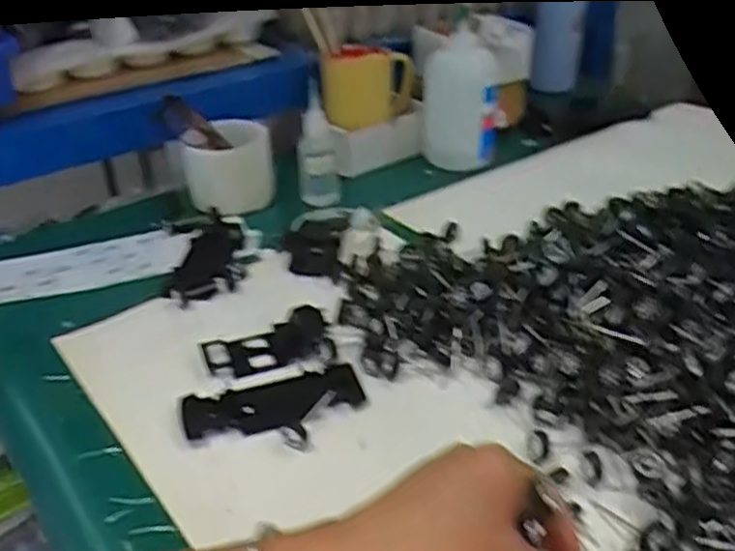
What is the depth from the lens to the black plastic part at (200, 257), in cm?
68.4
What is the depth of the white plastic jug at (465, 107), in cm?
83.4
